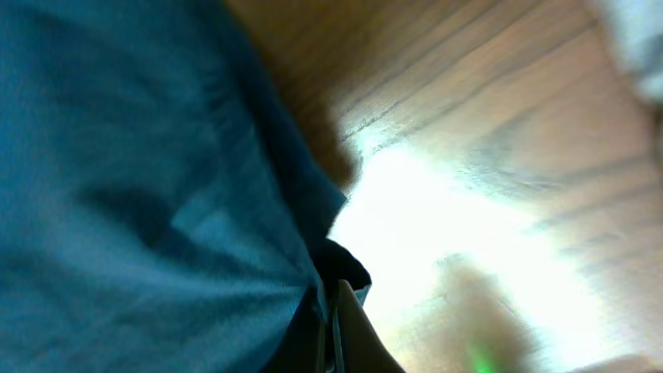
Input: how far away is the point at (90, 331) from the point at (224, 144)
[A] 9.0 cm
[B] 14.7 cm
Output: [B]
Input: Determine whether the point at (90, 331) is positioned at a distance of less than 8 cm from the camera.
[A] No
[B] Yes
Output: [A]
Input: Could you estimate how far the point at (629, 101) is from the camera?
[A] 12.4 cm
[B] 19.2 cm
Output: [A]
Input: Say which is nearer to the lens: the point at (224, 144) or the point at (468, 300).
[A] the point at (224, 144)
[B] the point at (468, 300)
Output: [A]
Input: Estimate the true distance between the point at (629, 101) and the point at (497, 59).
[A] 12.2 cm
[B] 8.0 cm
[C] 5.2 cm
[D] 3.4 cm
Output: [C]
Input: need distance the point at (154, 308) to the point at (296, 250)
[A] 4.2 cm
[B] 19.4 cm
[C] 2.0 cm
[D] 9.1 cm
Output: [D]
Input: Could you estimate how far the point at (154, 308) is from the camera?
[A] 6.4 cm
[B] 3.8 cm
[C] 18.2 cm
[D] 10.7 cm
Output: [C]
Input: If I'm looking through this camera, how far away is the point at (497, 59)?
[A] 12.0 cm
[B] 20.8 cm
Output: [A]
